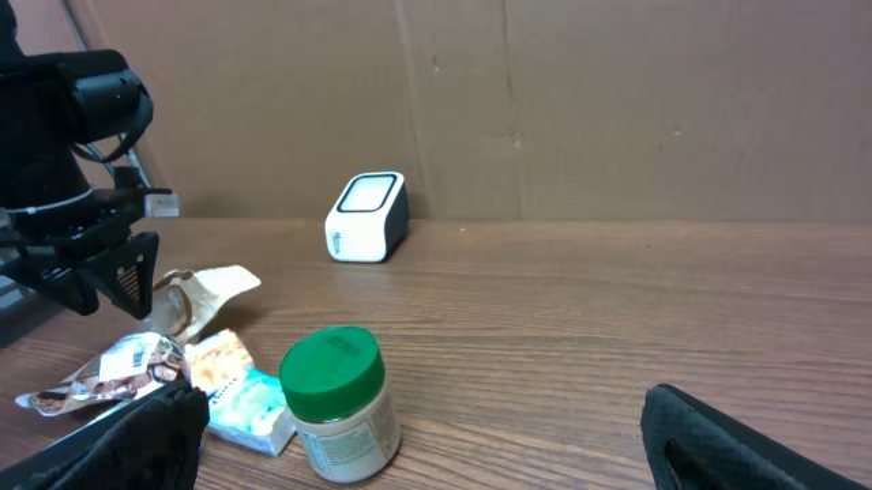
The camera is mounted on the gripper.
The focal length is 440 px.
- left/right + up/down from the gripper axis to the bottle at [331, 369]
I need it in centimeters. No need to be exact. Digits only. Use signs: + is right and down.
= -6, 11
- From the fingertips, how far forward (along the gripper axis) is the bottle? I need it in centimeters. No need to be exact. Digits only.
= 14
